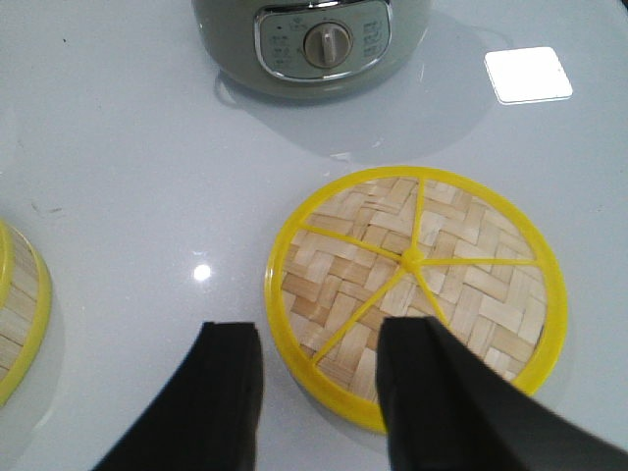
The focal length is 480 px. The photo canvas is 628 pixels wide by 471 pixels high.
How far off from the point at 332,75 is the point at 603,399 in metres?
0.331

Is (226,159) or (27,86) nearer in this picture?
(226,159)

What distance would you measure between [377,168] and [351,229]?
0.077m

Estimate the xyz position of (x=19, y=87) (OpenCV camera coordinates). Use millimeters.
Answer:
(-329, -154, 549)

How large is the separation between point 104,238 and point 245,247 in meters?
0.127

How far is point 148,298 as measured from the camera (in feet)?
1.291

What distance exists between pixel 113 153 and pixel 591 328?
44.6 centimetres

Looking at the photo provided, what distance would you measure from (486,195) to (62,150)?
40.9 cm

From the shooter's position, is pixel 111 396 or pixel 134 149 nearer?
pixel 111 396

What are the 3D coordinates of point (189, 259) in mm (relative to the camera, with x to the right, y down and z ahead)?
(-103, 30, 411)

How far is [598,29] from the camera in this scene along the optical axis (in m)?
0.534

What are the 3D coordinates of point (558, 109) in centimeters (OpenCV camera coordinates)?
(24.1, -11.2, 47.4)

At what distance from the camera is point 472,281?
34.5 cm

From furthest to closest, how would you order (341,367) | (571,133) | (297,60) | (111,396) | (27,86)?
(27,86) > (571,133) > (297,60) > (111,396) > (341,367)

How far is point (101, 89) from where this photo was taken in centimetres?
53.7

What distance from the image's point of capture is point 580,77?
1.627 ft

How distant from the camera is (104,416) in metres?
0.346

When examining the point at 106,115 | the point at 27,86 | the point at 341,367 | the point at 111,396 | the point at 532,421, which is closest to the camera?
the point at 532,421

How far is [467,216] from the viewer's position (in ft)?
1.248

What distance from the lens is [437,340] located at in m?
0.100

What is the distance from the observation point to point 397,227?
37.2 centimetres

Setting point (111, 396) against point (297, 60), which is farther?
point (297, 60)

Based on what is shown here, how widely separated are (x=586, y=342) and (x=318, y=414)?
0.199 m
